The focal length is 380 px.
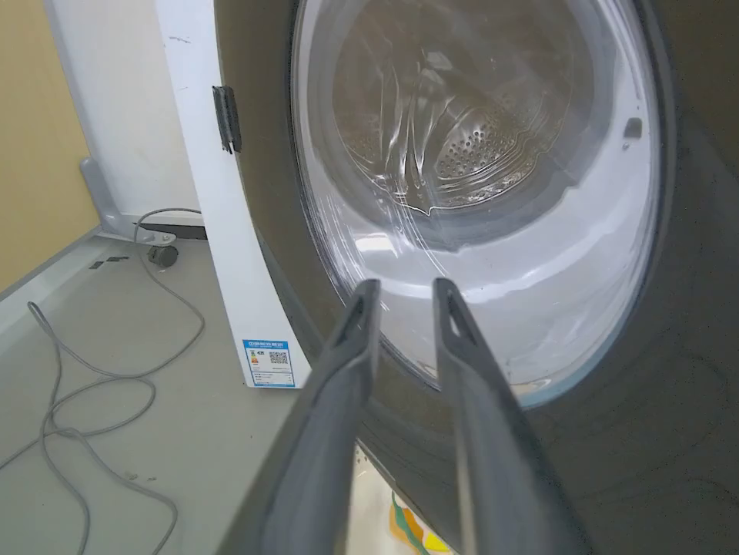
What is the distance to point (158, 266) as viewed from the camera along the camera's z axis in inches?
40.52

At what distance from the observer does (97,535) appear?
518mm

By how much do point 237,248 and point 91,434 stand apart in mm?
426

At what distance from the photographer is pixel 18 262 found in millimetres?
839

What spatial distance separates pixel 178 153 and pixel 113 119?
161 mm

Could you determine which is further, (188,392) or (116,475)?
(188,392)

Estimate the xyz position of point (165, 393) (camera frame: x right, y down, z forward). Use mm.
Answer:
(-361, 206, 705)

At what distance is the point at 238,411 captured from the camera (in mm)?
670

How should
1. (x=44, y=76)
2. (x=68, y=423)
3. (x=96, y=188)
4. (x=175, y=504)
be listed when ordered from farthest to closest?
(x=96, y=188) > (x=44, y=76) > (x=68, y=423) > (x=175, y=504)

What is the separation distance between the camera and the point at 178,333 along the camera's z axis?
83.0 cm

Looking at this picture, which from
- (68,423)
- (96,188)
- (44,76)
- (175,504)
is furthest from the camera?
(96,188)

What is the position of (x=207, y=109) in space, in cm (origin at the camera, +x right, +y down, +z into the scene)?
(-17.1, -17.7, 40.5)

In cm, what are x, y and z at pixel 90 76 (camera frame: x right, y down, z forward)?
(-64.3, -46.2, 88.9)

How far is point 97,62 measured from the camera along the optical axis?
86.8 cm

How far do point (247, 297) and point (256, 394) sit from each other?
23.0 centimetres

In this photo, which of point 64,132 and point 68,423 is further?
point 64,132

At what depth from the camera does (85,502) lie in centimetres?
55.5

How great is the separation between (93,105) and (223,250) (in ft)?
2.406

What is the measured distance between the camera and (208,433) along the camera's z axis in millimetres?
638

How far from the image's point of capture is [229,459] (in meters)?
0.599

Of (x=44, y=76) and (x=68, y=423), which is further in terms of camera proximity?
(x=44, y=76)

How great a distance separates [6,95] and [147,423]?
2.291 feet

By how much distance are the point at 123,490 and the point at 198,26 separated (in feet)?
2.014
